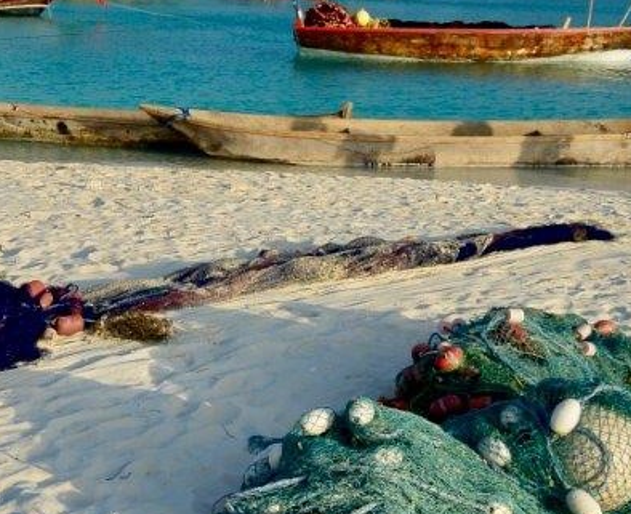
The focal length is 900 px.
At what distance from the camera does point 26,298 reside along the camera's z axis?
17.6 ft

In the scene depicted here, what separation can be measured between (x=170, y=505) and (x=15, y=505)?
2.07 ft

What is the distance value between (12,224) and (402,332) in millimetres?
4192

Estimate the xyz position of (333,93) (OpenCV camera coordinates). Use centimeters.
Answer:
(43, -388, 2134)

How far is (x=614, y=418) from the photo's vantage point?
3598 millimetres

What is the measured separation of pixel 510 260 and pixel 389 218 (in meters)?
2.01

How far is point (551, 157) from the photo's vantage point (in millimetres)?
13522

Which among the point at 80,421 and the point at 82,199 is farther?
the point at 82,199

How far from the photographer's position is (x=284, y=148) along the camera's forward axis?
42.5ft

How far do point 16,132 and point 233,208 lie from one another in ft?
21.3

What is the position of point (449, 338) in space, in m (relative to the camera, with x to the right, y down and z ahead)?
(0.66, 0.40, 4.51)

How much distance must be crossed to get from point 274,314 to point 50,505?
2507mm

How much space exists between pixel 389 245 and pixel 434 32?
53.9 feet

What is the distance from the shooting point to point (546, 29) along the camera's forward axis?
925 inches

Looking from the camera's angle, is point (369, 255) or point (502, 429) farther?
point (369, 255)

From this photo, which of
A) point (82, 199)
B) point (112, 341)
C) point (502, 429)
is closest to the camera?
point (502, 429)

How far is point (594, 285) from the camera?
6805 millimetres

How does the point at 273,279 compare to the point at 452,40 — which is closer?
the point at 273,279

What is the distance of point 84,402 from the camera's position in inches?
179

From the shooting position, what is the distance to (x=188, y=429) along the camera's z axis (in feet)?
14.2

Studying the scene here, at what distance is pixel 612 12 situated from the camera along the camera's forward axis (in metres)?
54.7

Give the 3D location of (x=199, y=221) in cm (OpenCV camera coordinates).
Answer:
(-112, -34, 858)

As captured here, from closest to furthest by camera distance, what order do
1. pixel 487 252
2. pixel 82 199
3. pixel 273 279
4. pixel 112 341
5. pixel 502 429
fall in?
pixel 502 429 < pixel 112 341 < pixel 273 279 < pixel 487 252 < pixel 82 199
